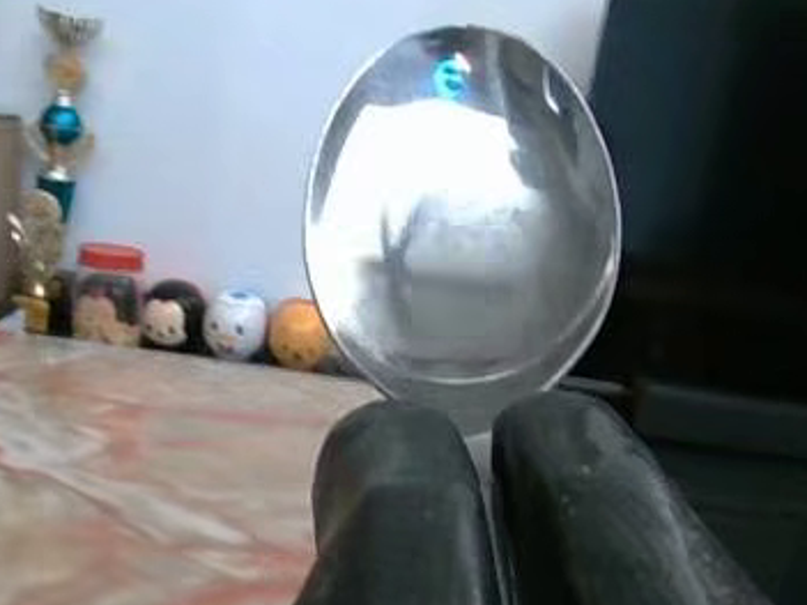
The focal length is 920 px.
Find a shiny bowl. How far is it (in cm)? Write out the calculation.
Pixel: (460, 212)
Edges: (319, 149), (613, 297)
Size in pixels = sqrt((613 - 319)^2 + (297 - 149)^2) = 329 px
Physical size ≈ 4.2 cm
Depth = focal length * physical size / size in pixels = 920 * 4.2 / 329 = 11.7 cm
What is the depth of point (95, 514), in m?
0.52
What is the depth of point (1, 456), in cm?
58.0
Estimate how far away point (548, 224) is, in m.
0.12
